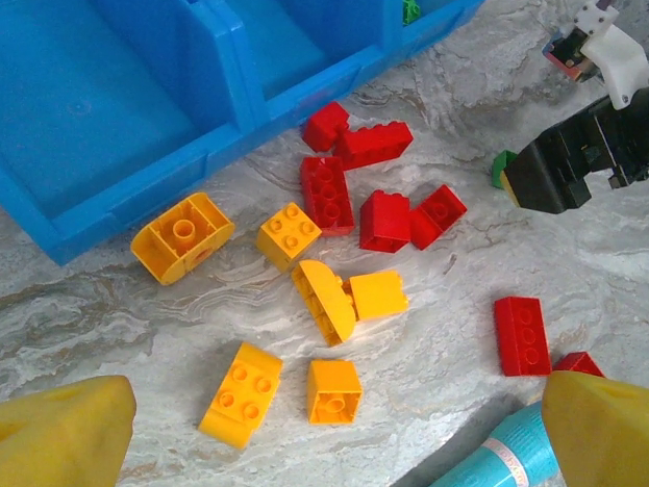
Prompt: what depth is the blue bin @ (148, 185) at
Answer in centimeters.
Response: 25.6 cm

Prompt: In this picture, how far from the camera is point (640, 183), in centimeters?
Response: 46.5 cm

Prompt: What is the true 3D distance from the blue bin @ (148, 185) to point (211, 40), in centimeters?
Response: 9.6 cm

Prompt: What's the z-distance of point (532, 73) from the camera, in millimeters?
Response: 482 mm

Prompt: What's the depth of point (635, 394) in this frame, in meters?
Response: 0.075 m

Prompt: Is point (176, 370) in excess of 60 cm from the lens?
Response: no

